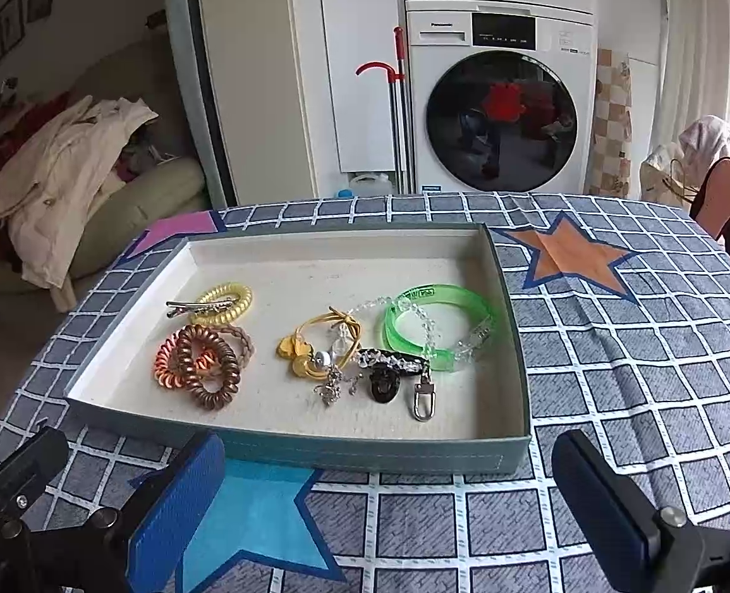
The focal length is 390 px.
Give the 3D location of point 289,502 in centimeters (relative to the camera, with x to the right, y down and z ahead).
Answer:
(-4.0, 10.3, 17.5)

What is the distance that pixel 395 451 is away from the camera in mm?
166

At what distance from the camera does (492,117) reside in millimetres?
1085

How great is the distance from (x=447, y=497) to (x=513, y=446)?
1.71 inches

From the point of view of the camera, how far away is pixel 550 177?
3.813 feet

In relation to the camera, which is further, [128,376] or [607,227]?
[607,227]

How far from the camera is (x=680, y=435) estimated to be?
16.3 cm

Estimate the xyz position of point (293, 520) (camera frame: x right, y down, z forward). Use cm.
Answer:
(-3.7, 10.9, 16.7)

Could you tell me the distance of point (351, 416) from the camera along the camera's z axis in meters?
0.21

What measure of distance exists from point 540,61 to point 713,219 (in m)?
0.69

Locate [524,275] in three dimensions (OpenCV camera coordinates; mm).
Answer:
(134, -19, 309)

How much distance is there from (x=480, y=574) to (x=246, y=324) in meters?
0.23

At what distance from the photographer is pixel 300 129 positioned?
961mm

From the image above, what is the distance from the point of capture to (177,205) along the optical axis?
3.185 ft

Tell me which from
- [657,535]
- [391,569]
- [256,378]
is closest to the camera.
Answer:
[657,535]

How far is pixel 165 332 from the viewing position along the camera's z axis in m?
0.30

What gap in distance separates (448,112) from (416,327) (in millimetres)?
1070

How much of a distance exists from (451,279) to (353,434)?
160 millimetres

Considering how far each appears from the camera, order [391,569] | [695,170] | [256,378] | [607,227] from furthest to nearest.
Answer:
[695,170], [607,227], [256,378], [391,569]

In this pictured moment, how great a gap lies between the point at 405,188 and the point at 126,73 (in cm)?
119.6

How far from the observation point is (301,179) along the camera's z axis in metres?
1.05

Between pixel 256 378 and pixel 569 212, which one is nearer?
pixel 256 378

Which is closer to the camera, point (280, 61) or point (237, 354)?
point (237, 354)
